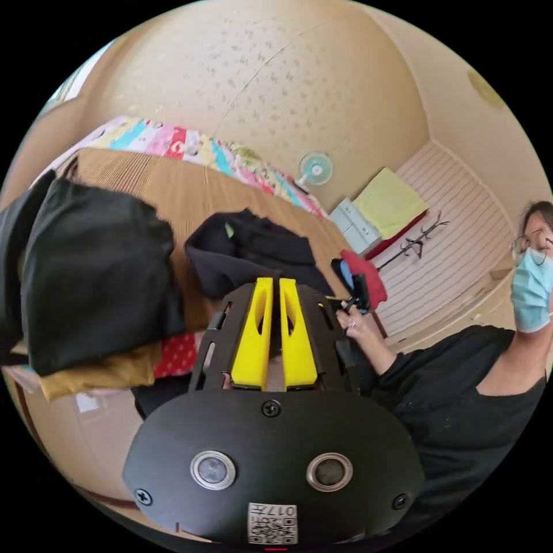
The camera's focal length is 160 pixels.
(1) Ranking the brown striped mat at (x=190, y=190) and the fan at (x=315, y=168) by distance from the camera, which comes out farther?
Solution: the fan
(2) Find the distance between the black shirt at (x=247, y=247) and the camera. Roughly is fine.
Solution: approx. 0.54 meters
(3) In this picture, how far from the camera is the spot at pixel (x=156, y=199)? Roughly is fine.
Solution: approx. 0.42 meters
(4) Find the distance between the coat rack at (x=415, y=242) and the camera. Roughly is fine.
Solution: approx. 1.92 meters
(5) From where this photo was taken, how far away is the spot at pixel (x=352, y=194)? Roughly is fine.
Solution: approx. 2.38 meters
